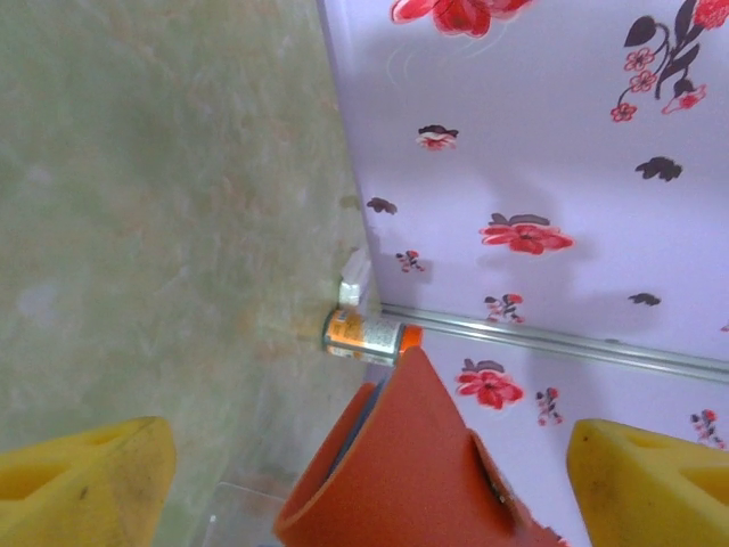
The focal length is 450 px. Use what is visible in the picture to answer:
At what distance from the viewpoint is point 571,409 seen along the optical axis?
0.768m

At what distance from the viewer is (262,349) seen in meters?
0.366

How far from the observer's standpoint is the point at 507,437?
2.485 feet

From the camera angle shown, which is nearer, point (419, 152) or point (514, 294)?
point (419, 152)

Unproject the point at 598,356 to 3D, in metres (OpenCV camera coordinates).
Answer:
(0.418, 0.148, 0.795)

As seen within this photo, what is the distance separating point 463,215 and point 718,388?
1.869 ft

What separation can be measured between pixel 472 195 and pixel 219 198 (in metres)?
0.363

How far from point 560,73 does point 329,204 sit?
0.810 ft

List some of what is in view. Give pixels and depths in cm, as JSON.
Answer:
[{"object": "card holder", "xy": [399, 467], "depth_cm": 10.0}]

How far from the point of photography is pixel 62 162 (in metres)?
0.168

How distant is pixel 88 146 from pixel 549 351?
80.9cm

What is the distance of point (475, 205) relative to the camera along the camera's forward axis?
0.571m

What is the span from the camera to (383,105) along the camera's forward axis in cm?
46.6

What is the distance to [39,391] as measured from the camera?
17.3 cm

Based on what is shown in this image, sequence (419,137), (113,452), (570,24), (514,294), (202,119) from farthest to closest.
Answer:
(514,294), (419,137), (570,24), (202,119), (113,452)

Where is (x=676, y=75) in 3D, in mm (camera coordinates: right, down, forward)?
(261, -165, 371)

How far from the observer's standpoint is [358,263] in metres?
0.570

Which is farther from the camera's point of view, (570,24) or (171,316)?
(570,24)
